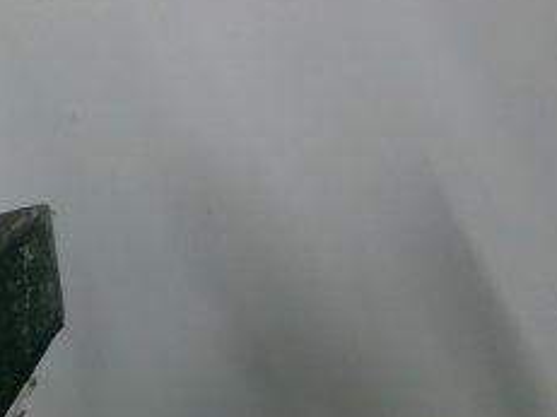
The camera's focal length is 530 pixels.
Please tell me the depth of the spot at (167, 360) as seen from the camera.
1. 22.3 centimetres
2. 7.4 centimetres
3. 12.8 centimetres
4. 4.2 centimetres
3
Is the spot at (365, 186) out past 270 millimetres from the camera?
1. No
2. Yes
1
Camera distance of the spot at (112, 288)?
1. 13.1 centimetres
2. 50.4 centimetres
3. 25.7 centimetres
1
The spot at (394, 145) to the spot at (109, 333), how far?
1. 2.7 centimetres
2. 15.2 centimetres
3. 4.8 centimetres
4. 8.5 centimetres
4
